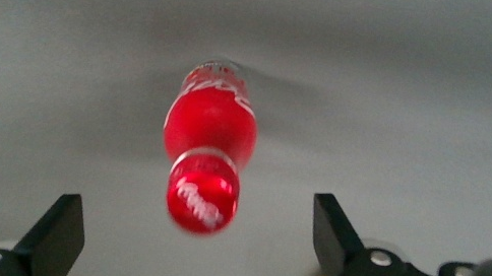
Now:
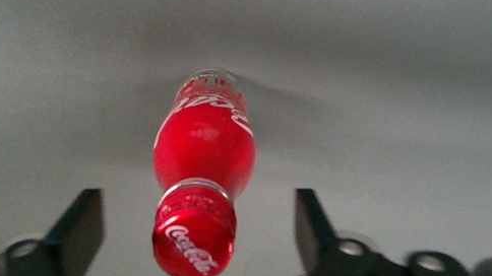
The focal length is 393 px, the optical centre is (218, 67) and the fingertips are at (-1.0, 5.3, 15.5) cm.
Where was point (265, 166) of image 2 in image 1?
[267, 150]
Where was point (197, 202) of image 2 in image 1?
[205, 166]
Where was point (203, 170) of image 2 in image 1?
[210, 141]
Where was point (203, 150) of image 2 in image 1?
[210, 125]
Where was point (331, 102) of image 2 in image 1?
[329, 90]
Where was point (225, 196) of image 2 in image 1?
[230, 163]
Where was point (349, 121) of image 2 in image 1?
[346, 108]
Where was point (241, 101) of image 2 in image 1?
[243, 87]
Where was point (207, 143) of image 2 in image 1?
[213, 120]
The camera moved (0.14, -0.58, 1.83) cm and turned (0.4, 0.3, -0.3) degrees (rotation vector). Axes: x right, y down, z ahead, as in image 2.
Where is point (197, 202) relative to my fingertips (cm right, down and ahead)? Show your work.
In image 1: (205, 166)
Lens distortion: small
With the camera's turn undone = (205, 166) rotated by (-0.4, -0.3, 0.3) degrees = (202, 169)
Disparity in y = 169 − 202 = -33 px
Pixels from centre = 169 − 67 = 102 px
Depth = (focal length × move down − pixels from centre × move ahead) / disparity = (393 × (-0.58) − 102 × 1.83) / (-33) = (-227.94 − 186.66) / (-33) = -414.6 / (-33) = 12.6 cm
Right of the camera = (x − centre x) × depth / focal length = (197 − 218) × 12.6 / 393 = -0.7 cm
Down from the camera = (y − centre y) × depth / focal length = (202 − 67) × 12.6 / 393 = 4.3 cm
From the fingertips = (right, down, depth) − fingertips = (-0.7, 4.3, 12.6) − (-1.0, 5.3, 15.5) = (0.3, -1.0, -2.9) cm
Between the fingers? maybe
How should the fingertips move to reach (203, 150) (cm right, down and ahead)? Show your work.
In image 1: (210, 125)
Lens distortion: small
With the camera's turn undone = (210, 125) rotated by (-0.4, -0.3, 0.3) degrees = (208, 128)
Disparity in y = 128 − 150 = -22 px
Pixels from centre = 128 − 67 = 61 px
Depth = (focal length × move down − pixels from centre × move ahead) / disparity = (393 × (-0.58) − 61 × 1.83) / (-22) = (-227.94 − 111.63) / (-22) = -339.57 / (-22) = 15.4 cm
Right of the camera = (x − centre x) × depth / focal length = (203 − 218) × 15.4 / 393 = -0.6 cm
Down from the camera = (y − centre y) × depth / focal length = (150 − 67) × 15.4 / 393 = 3.3 cm
From the fingertips = (right, down, depth) − fingertips = (-0.6, 3.3, 15.4) − (-1.0, 5.3, 15.5) = (0.4, -2.0, -0.1) cm
Between the fingers? no
